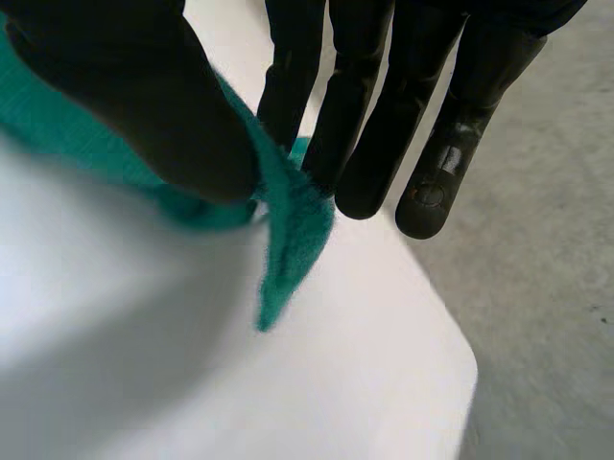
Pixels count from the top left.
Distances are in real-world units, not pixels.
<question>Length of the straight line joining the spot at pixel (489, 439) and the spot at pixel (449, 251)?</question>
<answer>38.2 centimeters.</answer>
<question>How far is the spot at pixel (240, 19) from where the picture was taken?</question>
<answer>71.0 centimeters.</answer>
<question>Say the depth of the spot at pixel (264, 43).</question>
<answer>73.3 centimeters.</answer>
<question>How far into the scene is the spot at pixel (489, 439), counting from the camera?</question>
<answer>72.3 centimeters.</answer>
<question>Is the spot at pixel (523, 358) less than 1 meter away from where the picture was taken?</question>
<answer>Yes.</answer>
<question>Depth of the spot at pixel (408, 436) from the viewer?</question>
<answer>45.8 centimeters.</answer>
